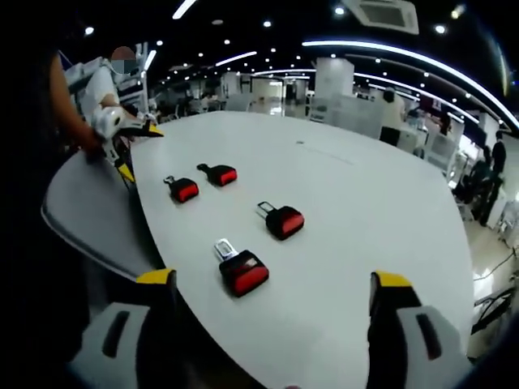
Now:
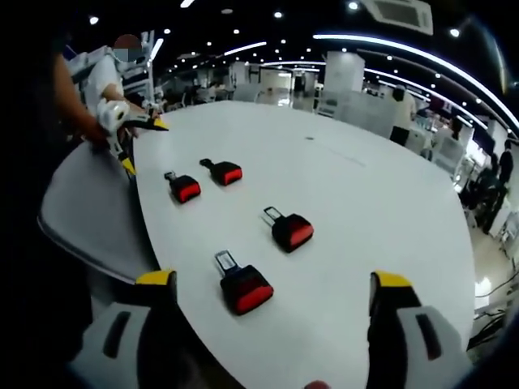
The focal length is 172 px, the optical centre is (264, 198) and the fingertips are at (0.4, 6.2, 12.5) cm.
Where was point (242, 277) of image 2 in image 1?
[239, 260]
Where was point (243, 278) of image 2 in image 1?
[240, 261]
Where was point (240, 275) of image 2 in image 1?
[237, 259]
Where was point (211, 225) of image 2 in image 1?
[209, 220]
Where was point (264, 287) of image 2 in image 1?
[260, 267]
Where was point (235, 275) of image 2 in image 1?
[232, 260]
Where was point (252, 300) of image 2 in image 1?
[249, 280]
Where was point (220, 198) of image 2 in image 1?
[217, 198]
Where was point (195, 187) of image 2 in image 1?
[193, 188]
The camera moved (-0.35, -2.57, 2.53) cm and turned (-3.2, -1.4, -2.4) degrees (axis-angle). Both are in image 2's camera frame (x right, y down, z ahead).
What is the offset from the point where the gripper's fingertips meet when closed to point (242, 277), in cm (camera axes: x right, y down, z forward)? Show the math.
Match in image 1: (239, 260)
Lens distortion: too large to triangulate
Estimated depth: about 18.0 cm
Right of the camera: about -2.6 cm
Down from the camera: about 9.0 cm
From the fingertips = (right, down, depth) - fingertips = (-2.6, 9.0, 18.0) - (0.4, 6.2, 12.5) = (-3.0, 2.8, 5.5) cm
Between the fingers? no
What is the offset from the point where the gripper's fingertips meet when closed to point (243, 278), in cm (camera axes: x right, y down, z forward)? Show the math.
Match in image 1: (240, 261)
Lens distortion: too large to triangulate
Estimated depth: about 17.8 cm
Right of the camera: about -2.4 cm
Down from the camera: about 9.0 cm
From the fingertips = (right, down, depth) - fingertips = (-2.4, 9.0, 17.8) - (0.4, 6.2, 12.5) = (-2.8, 2.8, 5.3) cm
Between the fingers? no
